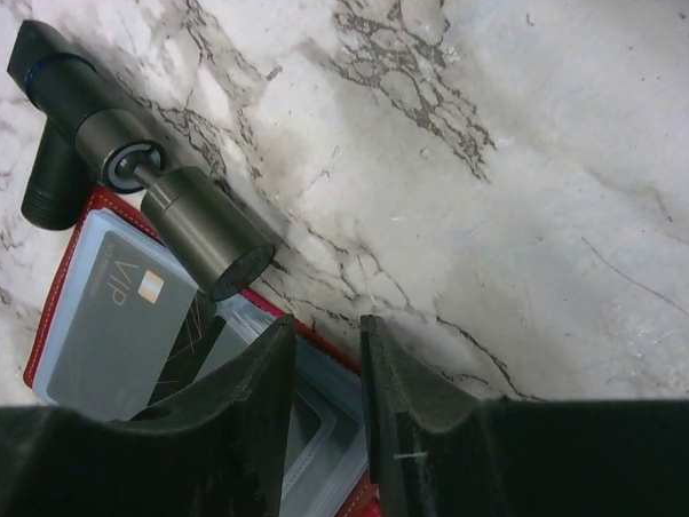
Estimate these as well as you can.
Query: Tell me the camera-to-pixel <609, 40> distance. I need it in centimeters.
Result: 12.0 centimetres
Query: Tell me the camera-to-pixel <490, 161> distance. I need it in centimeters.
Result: 13.4 centimetres
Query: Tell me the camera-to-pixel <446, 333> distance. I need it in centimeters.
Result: 14.5 centimetres
